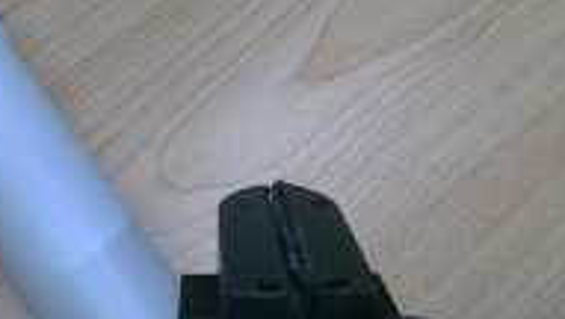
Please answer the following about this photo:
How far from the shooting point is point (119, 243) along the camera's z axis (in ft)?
0.320

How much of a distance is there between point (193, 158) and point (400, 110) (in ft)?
0.165

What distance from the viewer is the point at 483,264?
0.467ft

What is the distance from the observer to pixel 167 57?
0.490ft

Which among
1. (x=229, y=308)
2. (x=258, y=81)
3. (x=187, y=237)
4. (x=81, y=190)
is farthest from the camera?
(x=258, y=81)

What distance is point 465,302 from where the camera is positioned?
13.7 cm

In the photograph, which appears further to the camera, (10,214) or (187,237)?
(187,237)

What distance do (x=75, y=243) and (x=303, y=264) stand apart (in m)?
0.042

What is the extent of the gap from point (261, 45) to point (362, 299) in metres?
0.091

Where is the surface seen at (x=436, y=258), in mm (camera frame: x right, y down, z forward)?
(32, 21, 140)

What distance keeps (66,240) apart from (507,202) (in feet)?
0.318

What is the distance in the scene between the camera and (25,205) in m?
0.110

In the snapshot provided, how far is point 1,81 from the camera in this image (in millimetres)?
119

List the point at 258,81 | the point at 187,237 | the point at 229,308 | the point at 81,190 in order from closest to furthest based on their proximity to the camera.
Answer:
the point at 229,308 < the point at 81,190 < the point at 187,237 < the point at 258,81

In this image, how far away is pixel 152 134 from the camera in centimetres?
14.0

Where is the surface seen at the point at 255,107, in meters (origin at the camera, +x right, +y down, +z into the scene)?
(-0.007, -0.012, 0.148)

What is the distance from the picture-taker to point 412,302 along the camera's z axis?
0.135 metres

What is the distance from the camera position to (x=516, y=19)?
17.4 cm

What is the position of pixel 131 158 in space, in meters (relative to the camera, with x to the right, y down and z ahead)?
(-0.033, 0.000, 0.136)

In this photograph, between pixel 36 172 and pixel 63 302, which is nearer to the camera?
pixel 63 302

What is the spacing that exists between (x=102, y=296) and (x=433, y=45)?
0.109 meters

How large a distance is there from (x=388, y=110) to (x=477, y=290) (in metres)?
0.045

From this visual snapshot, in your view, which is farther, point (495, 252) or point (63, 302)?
point (495, 252)
